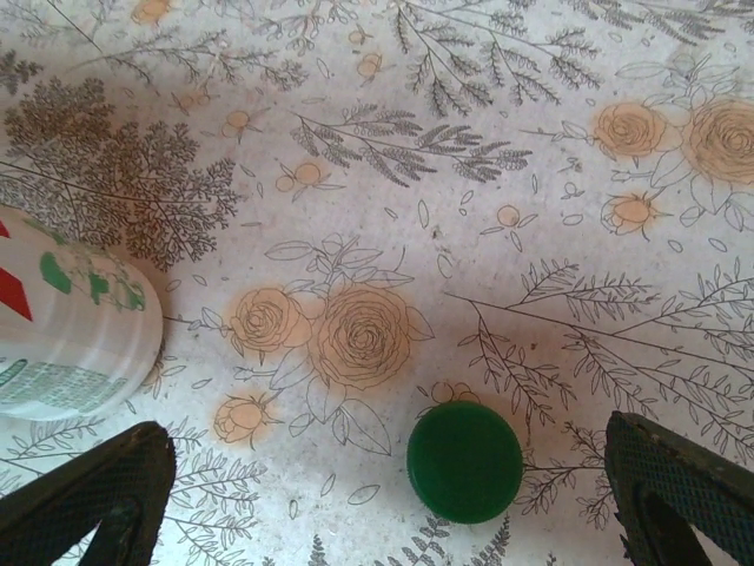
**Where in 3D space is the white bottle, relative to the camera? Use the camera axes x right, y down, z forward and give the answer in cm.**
(-9.6, 0.8, 14.5)

